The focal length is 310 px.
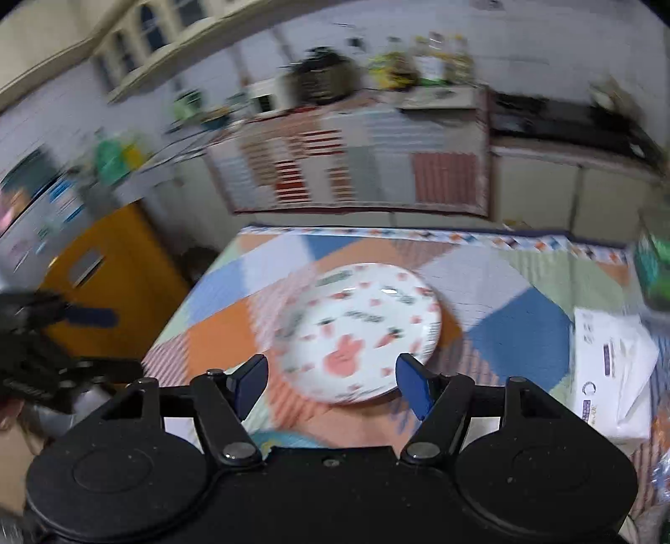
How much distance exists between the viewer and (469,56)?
98.0 centimetres

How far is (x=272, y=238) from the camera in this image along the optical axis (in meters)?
0.601

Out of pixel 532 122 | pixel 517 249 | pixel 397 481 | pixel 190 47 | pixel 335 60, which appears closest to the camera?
pixel 397 481

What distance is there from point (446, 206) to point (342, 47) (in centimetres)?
92.8

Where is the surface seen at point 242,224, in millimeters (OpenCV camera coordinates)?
(-528, -401, 1816)

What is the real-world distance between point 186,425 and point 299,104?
1.508 meters

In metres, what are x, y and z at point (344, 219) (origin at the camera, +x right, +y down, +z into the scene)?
(0.072, -0.338, 1.470)

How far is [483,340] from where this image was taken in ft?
1.066

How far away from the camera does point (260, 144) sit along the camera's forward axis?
131.9 centimetres

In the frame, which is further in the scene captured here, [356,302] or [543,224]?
[543,224]

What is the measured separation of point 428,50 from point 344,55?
41.3 cm

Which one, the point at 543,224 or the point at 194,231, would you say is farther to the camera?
the point at 194,231

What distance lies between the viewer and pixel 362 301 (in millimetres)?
411

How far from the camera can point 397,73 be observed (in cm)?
111.1

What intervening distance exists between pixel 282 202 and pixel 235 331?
120.9cm

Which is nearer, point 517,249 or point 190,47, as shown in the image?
point 517,249

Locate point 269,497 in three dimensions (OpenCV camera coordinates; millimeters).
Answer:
(-11, 36, 45)

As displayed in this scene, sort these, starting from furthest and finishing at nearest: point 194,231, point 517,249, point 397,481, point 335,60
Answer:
point 194,231
point 335,60
point 517,249
point 397,481

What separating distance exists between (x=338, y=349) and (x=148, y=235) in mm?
536

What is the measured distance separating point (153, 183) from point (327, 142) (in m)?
1.448

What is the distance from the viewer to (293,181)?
4.655ft

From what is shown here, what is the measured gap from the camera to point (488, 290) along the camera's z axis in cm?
36.9

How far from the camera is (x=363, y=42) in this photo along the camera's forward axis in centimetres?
111.9
